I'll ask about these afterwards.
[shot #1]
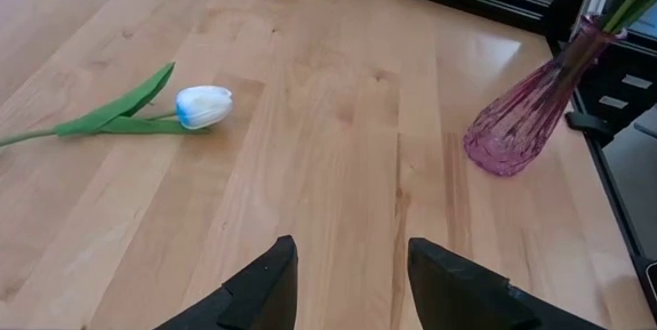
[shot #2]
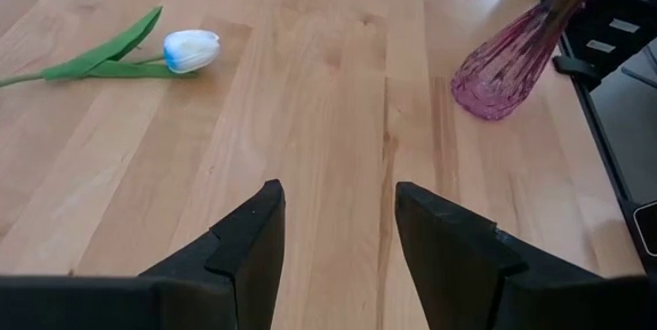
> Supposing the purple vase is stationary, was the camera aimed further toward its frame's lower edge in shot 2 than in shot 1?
yes
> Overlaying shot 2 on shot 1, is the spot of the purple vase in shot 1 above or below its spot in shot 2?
below
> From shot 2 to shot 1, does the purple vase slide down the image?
yes
